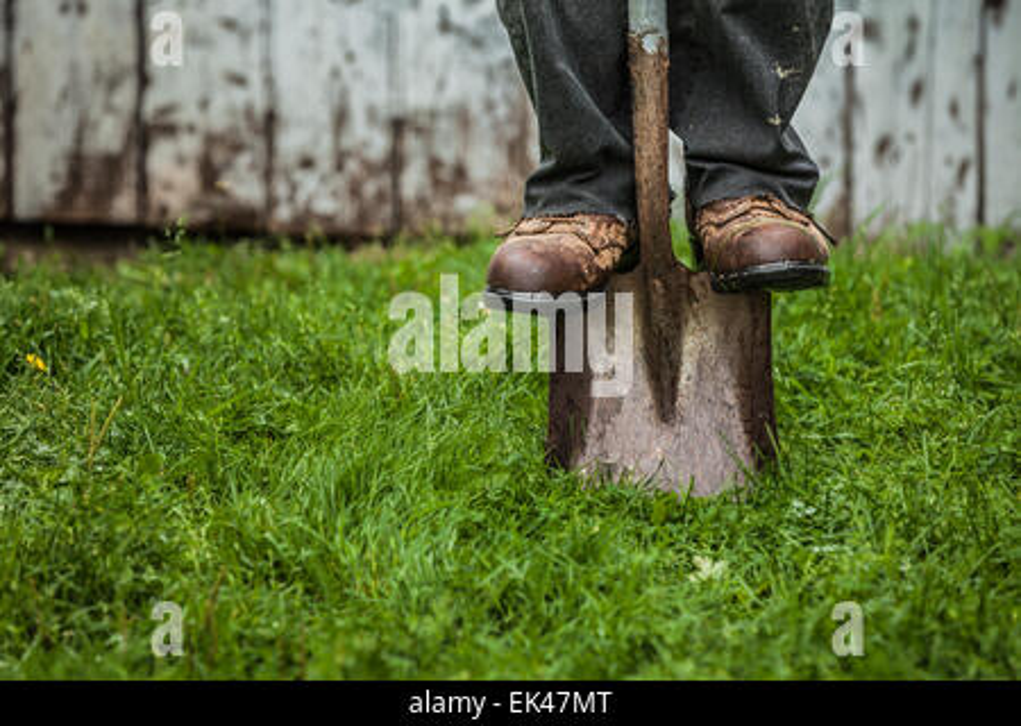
In camera coordinates, the shovel blade has a depth of 1.44 m.
The picture puts the work boot @ [761, 246] at a depth of 1.33 m.
The depth of the pair of work boots is 1.43 m.
A straight line from the shovel blade @ [693, 389] to the pair of work boots @ [611, 250] would be 0.17 m long.
Seen from the camera, the brown leather boot @ [559, 257] lies at a depth of 1.36 m.
The surface at [452, 559] has a depth from the camera of 1.26 m.
The distance from the camera to the boot toe cap @ [534, 271] comes out to 1.35 m.
The surface at [225, 600] has a depth from the camera of 1.19 m.
